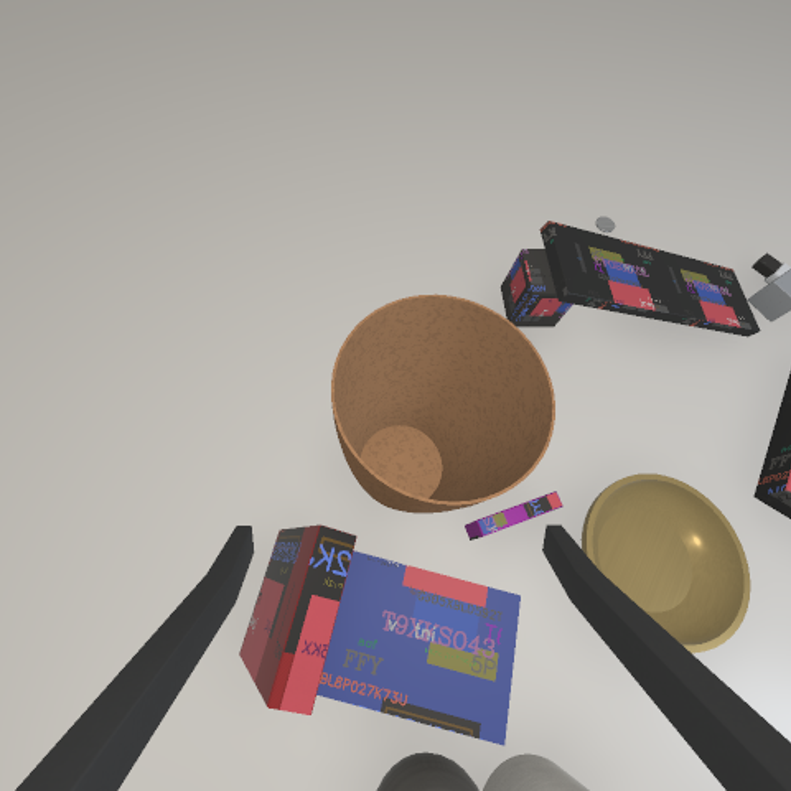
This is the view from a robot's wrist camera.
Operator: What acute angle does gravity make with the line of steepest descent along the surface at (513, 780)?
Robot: 1 deg
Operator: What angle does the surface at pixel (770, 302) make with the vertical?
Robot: 0 deg
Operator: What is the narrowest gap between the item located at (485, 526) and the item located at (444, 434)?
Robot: 2.3 cm
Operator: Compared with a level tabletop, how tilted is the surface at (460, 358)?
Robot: 83 deg
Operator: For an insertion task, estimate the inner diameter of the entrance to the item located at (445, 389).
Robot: 9.6 cm
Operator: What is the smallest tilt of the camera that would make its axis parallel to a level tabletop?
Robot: 66 deg
